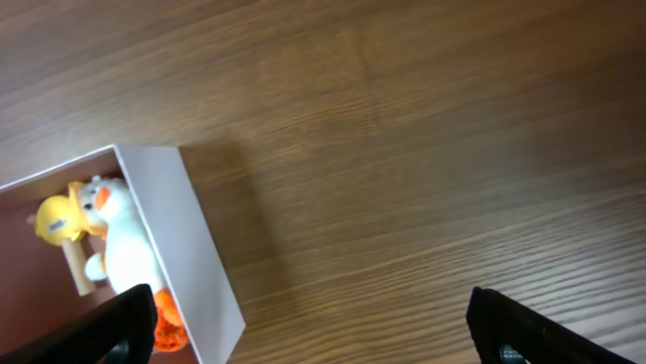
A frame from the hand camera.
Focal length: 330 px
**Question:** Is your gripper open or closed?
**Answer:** Wide open

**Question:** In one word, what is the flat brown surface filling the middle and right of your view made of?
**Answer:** Wood

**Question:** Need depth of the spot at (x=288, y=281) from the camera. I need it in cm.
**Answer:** Approximately 32.2 cm

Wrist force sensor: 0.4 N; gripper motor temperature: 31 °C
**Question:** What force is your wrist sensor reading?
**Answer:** My wrist force sensor is reading 0.4 N.

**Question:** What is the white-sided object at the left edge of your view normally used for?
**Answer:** It is normally used for holding or storing things.

